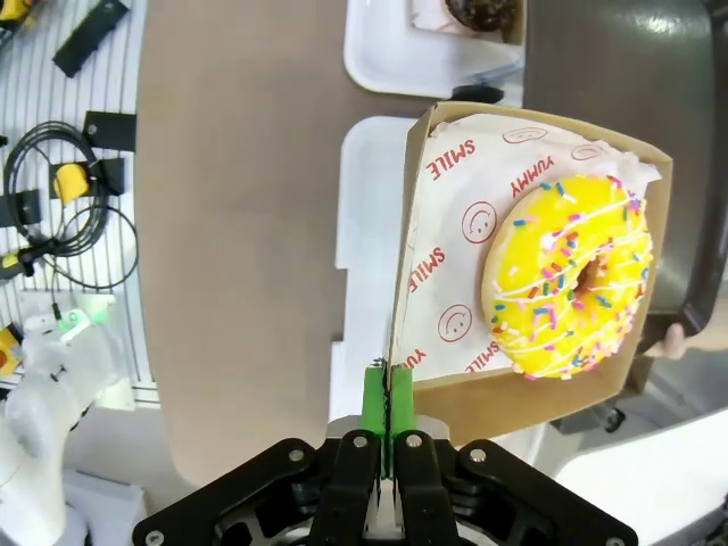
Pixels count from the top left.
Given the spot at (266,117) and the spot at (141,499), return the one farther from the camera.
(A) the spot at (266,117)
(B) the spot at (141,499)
B
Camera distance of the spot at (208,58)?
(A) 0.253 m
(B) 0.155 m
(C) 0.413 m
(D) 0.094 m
C
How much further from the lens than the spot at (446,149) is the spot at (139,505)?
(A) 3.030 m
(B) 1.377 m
B
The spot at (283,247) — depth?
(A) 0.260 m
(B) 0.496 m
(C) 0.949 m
B
